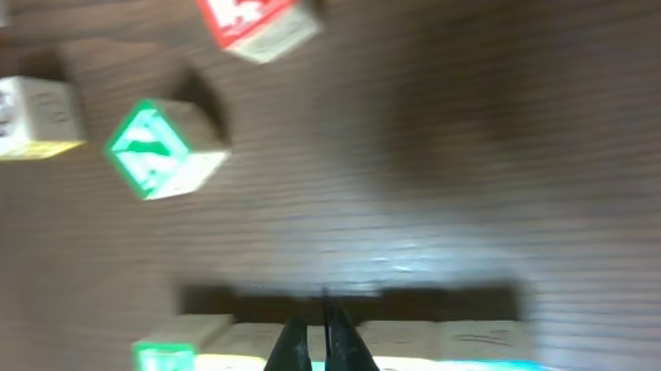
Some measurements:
shallower of the spot at (67, 269) and the spot at (179, 143): the spot at (179, 143)
further back: the spot at (243, 20) or the spot at (100, 220): the spot at (100, 220)
spatial distance the spot at (67, 269) to the spot at (205, 182): 10 centimetres
lens-to-spot at (270, 4) distance: 13 centimetres
